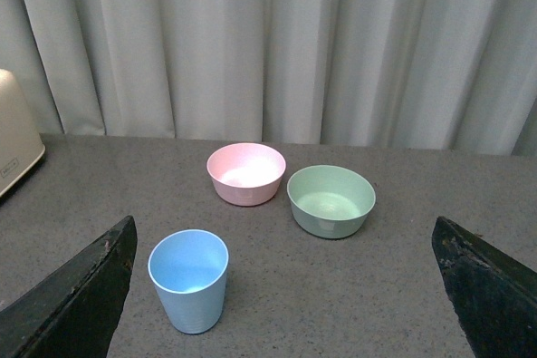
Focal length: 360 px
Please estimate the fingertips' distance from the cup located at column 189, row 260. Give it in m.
The gap from the gripper tips to the cup located at column 189, row 260 is around 0.318 m.
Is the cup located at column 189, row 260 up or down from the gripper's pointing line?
In the gripper frame, pointing straight at the cup located at column 189, row 260 requires the gripper to move down.
